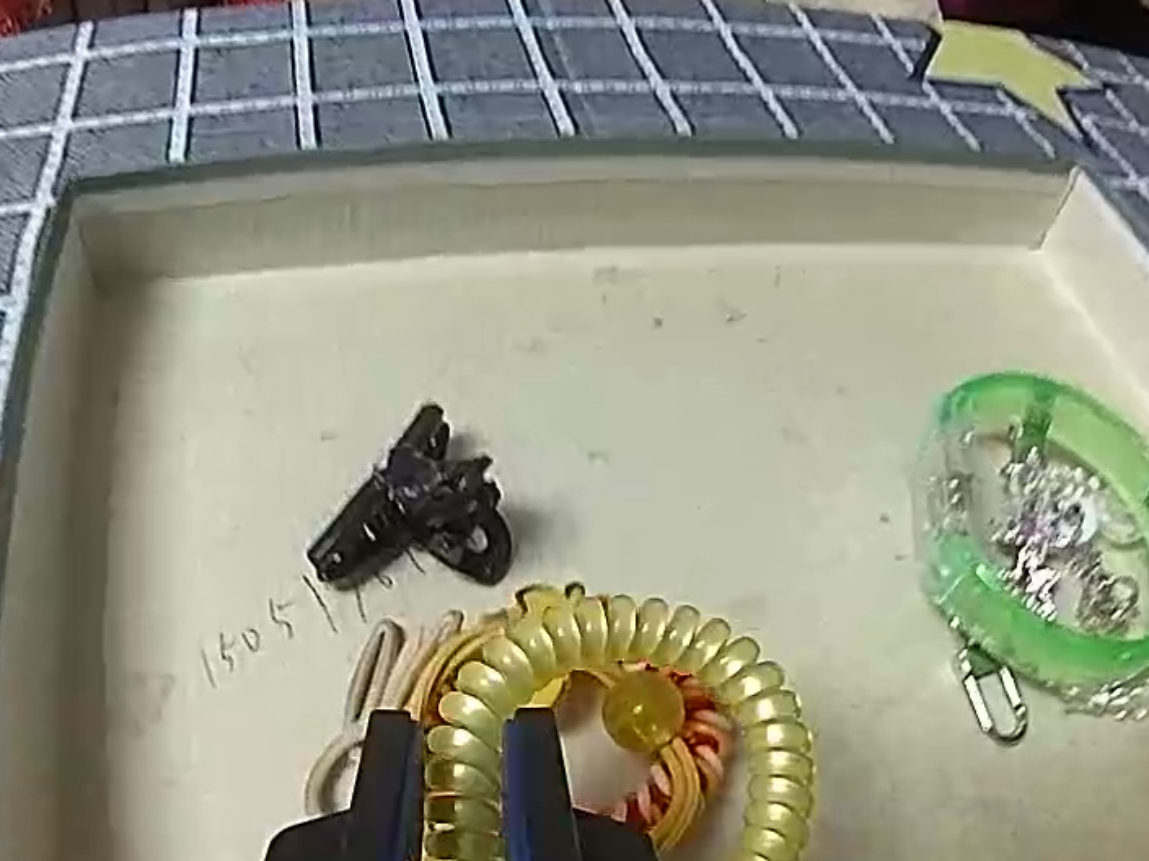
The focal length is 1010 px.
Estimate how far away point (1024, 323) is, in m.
0.259
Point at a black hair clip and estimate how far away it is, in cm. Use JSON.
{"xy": [432, 504], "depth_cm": 18.5}
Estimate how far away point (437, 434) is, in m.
0.198
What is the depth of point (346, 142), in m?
0.290
